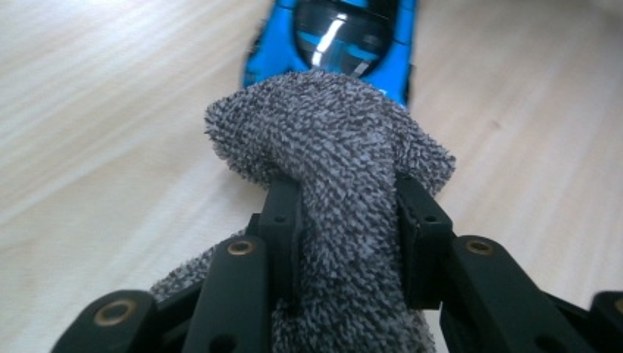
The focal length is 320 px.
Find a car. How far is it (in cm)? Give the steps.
Pixel: (347, 37)
Edge pixels: (258, 36), (409, 52)
Apparent span = √((409 − 258)² + (52 − 36)²) = 152 px
Physical span ≈ 6.4 cm
Depth = focal length × physical span / apparent span = 320 × 6.4 / 152 = 13.5 cm
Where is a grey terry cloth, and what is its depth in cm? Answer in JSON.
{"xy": [310, 127], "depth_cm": 8.2}
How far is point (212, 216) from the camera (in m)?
0.121
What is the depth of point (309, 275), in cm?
7.3
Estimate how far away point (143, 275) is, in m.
0.111
